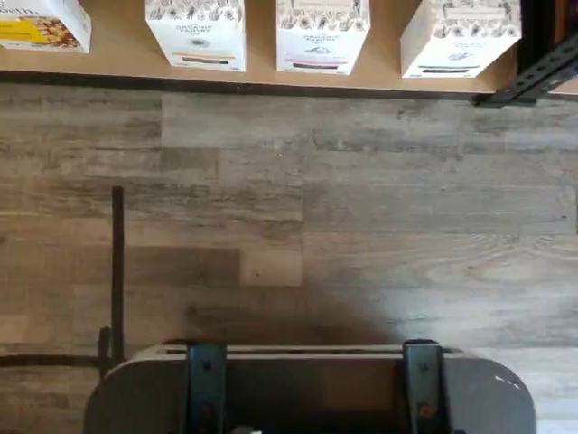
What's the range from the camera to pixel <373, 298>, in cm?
94.7 cm
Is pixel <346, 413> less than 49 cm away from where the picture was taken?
no
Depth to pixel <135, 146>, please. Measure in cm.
94.3 cm
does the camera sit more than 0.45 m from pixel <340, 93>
yes
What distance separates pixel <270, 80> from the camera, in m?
0.890 m
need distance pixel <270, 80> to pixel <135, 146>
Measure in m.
0.261 m
